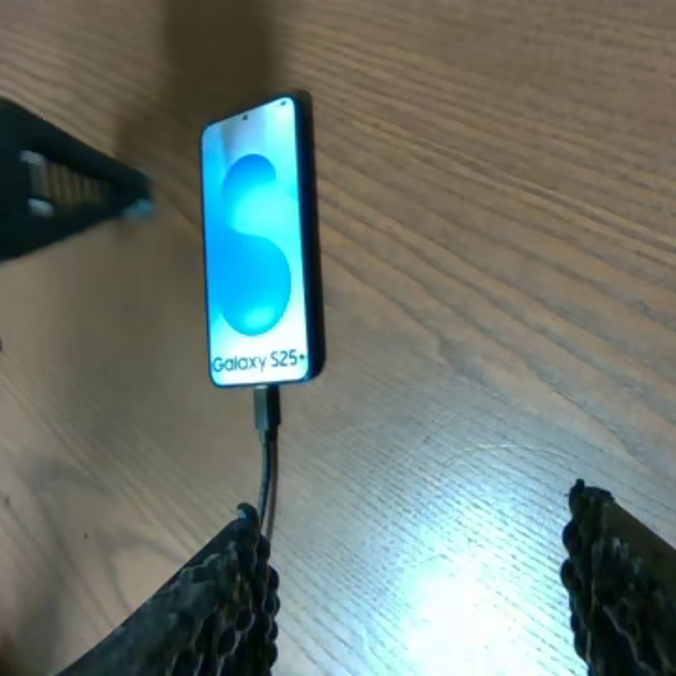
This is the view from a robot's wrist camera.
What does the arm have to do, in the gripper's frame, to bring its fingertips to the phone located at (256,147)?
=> Left by 8.1 centimeters, then up by 2.5 centimeters, then forward by 28.0 centimeters.
